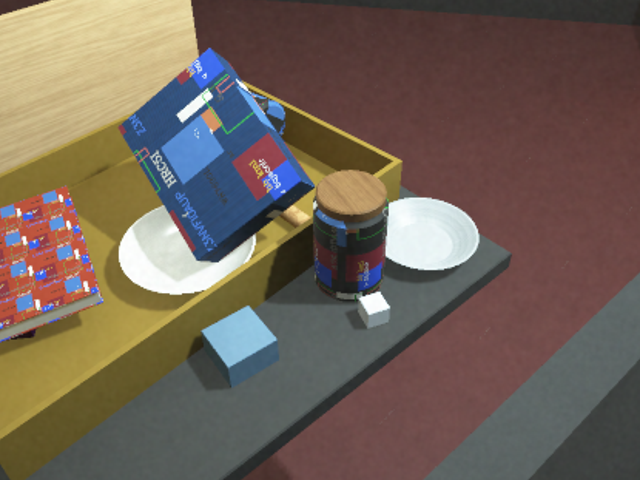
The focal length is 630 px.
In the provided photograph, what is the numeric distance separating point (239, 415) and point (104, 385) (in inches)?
5.71

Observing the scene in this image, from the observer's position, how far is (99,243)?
0.871 metres

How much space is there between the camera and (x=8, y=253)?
2.505ft

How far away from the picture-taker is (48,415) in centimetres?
60.9

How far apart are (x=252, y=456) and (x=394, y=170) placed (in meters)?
0.426

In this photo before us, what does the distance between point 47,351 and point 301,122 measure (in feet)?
1.639

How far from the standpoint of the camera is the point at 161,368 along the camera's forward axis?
704mm

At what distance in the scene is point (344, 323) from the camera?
77.0cm

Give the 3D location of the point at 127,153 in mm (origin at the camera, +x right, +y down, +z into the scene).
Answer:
(-318, -142, 1012)

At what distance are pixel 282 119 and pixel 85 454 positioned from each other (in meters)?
0.541

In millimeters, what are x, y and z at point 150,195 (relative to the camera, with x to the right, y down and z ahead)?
(-260, -68, 947)

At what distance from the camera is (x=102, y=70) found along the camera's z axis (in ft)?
3.785

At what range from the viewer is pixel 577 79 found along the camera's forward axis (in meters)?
2.643

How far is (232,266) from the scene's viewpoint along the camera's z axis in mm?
821

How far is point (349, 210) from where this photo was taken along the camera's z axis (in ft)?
2.283

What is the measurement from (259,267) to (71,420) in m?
0.259

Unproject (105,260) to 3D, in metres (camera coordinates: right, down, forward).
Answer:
(-0.292, 0.028, 0.846)
